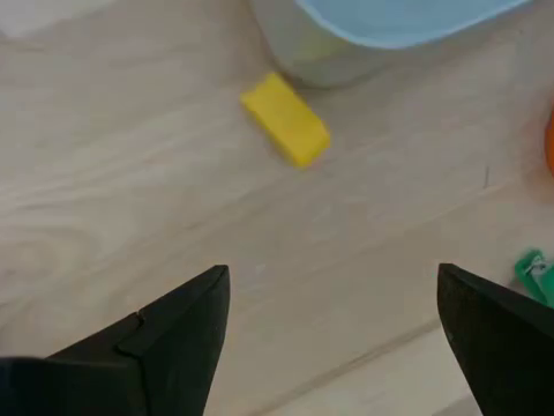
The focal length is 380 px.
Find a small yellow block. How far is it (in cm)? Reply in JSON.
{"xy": [286, 117], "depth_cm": 14.6}
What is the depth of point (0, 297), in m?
0.156
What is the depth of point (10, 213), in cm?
15.3
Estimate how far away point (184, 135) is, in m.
0.160
